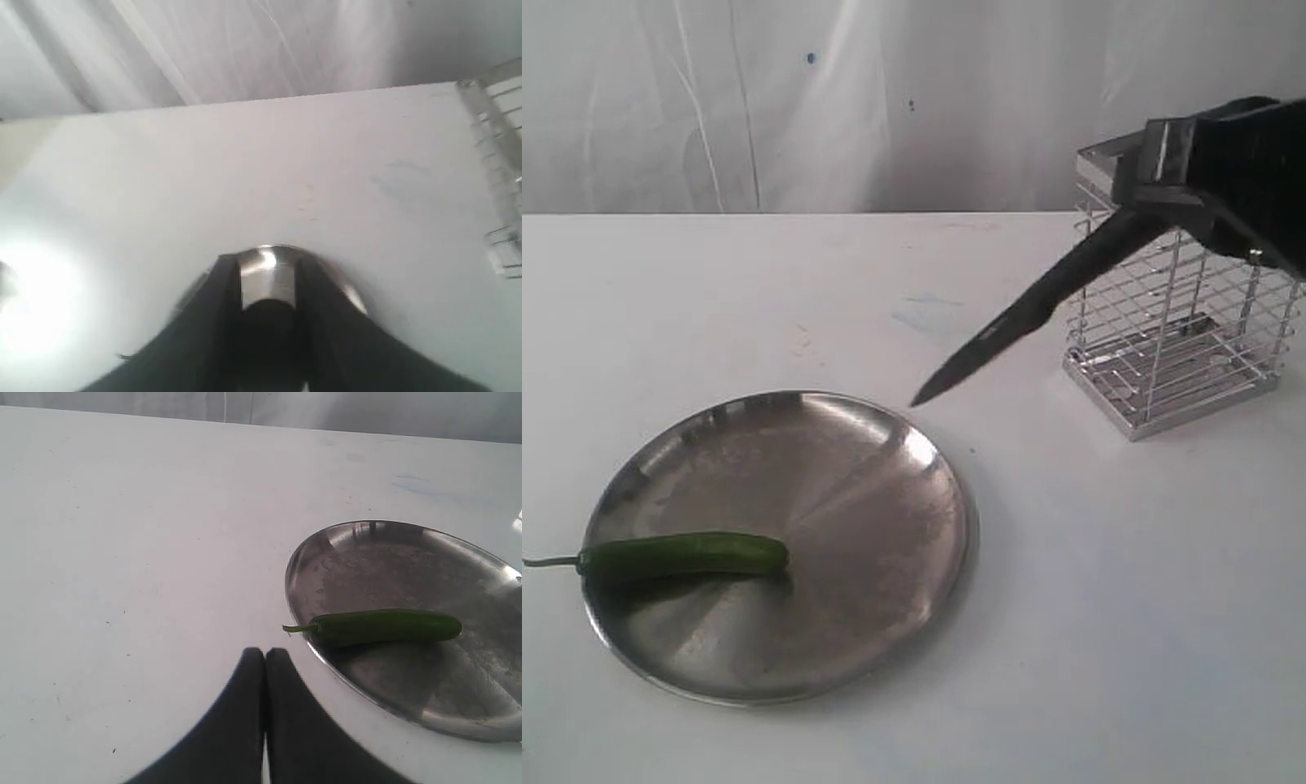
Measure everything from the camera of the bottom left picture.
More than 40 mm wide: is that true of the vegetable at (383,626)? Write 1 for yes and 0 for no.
0

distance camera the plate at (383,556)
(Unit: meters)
approximately 0.416 m

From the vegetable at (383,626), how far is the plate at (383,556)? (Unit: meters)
approximately 0.132 m

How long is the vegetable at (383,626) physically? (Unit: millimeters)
approximately 125 mm

